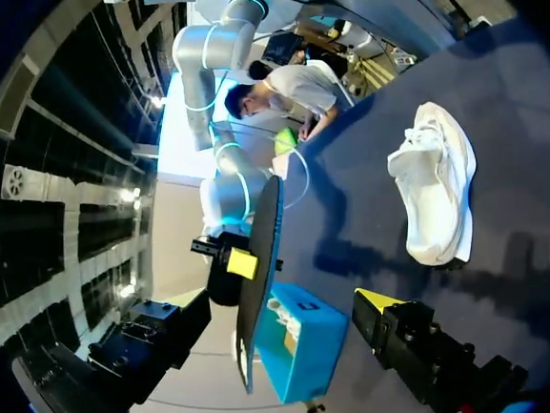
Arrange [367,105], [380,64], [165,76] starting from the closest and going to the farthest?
1. [367,105]
2. [380,64]
3. [165,76]

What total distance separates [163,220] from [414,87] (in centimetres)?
251.8

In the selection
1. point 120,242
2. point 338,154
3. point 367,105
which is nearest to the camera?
point 367,105

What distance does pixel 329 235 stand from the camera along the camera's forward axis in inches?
24.50

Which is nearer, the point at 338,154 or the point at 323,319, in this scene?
the point at 323,319

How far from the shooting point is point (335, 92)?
3.221 feet

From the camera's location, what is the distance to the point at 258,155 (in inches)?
87.01

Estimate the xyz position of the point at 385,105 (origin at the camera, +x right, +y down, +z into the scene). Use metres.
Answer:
(0.293, -0.276, 0.434)

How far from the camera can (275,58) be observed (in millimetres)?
2132

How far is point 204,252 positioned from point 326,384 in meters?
0.540

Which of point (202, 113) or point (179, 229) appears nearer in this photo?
point (202, 113)

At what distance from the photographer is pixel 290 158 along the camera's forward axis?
1.135 metres

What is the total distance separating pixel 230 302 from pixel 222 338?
96.96 inches

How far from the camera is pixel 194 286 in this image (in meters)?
2.369

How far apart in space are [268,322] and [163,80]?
6138 mm

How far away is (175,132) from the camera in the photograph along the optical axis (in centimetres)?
171.6

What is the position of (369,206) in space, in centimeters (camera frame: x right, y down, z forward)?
(23.5, -0.2, 46.5)

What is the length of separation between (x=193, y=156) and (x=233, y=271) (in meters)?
1.969

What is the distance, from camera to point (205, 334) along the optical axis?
2.058 metres

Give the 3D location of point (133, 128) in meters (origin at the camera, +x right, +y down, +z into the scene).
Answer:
(-3.833, -2.158, 4.189)

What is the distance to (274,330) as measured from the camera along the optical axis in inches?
29.06

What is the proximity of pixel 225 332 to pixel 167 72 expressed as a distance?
6206 millimetres

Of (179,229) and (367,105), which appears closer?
(367,105)
